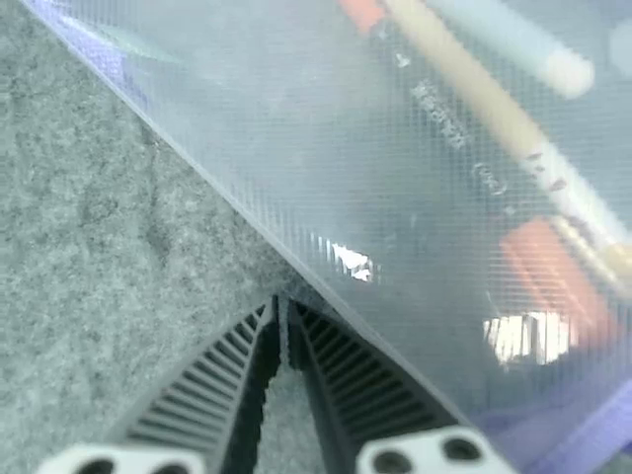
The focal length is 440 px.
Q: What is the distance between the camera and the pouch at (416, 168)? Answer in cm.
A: 13.7 centimetres
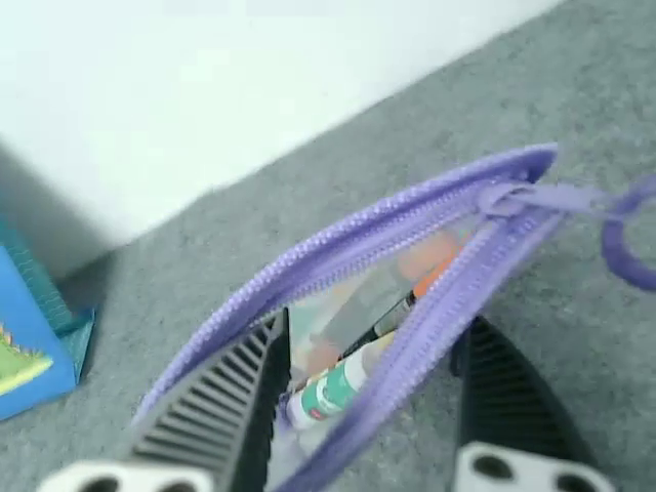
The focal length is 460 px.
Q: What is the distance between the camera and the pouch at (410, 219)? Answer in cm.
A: 10.6 centimetres
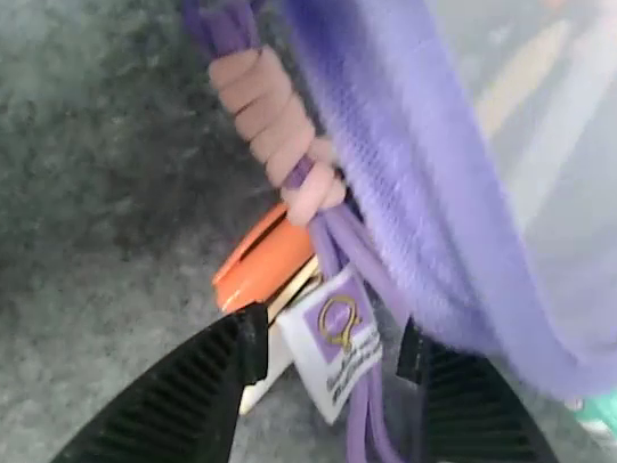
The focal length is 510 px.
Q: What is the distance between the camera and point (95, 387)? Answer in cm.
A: 14.2 centimetres
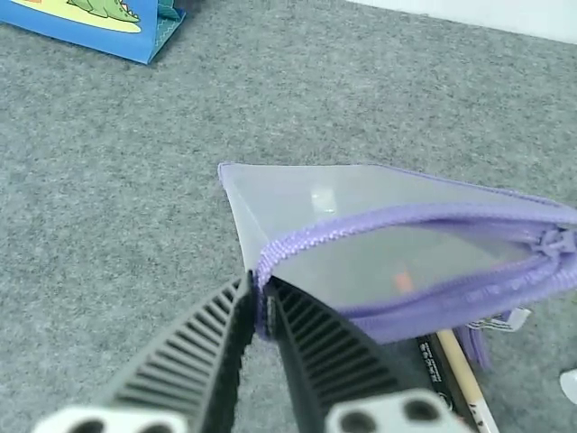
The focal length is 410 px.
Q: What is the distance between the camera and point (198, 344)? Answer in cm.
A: 9.8 centimetres
